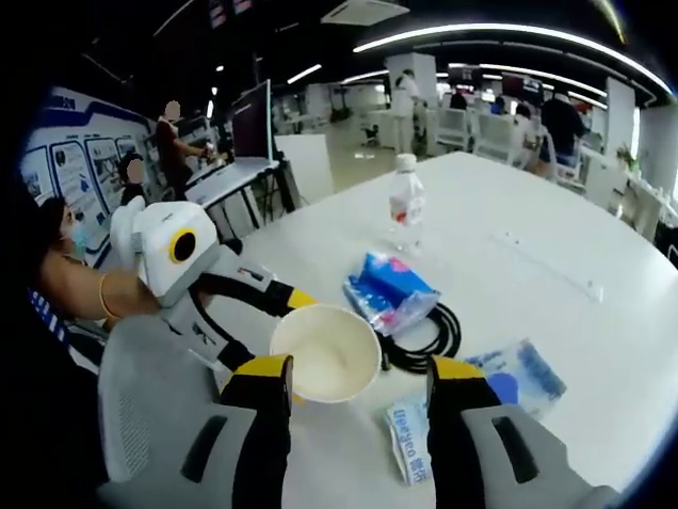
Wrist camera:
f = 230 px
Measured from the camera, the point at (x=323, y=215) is 58.8 cm away.
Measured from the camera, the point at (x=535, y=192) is 51.4 cm away.
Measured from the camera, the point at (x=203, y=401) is 24.2 cm away.
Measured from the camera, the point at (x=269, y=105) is 47.4 cm away.
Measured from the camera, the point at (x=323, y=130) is 499.5 cm away.
